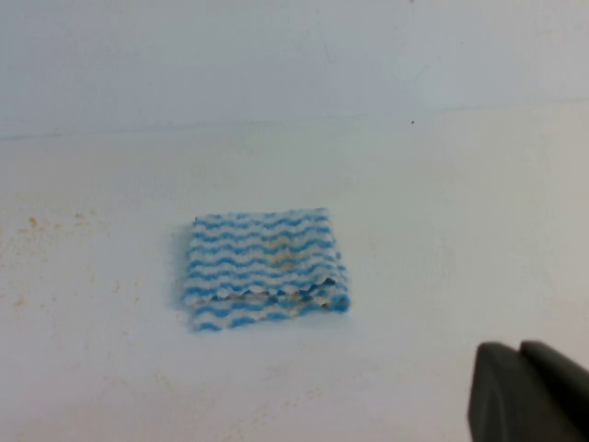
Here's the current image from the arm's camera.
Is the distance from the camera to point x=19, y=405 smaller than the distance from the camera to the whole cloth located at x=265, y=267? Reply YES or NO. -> YES
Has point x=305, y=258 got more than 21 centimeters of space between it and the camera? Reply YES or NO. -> YES
